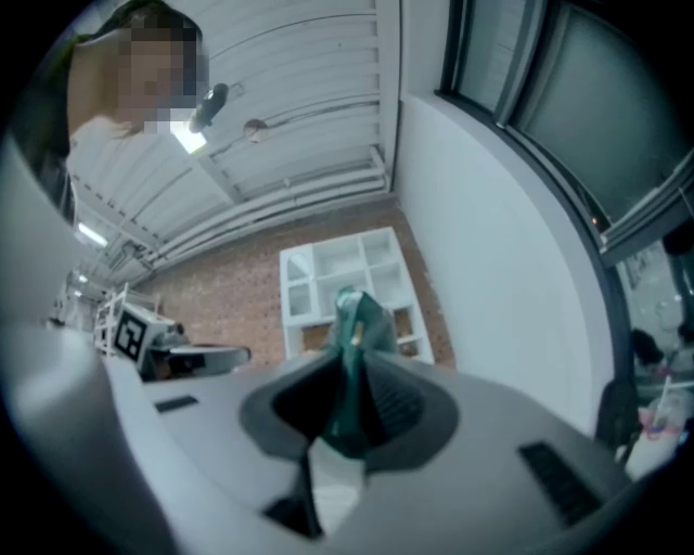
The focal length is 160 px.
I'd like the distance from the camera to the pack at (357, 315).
Measured from the camera, the pack at (357, 315) is 12 centimeters away.

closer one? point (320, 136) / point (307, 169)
Point (320, 136) and point (307, 169) differ in depth, and the closer of them is point (320, 136).

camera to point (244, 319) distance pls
In camera coordinates, point (244, 319) has a depth of 152 centimeters.

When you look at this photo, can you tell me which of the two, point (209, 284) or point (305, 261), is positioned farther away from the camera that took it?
Of point (209, 284) and point (305, 261), the camera is farther from point (209, 284).

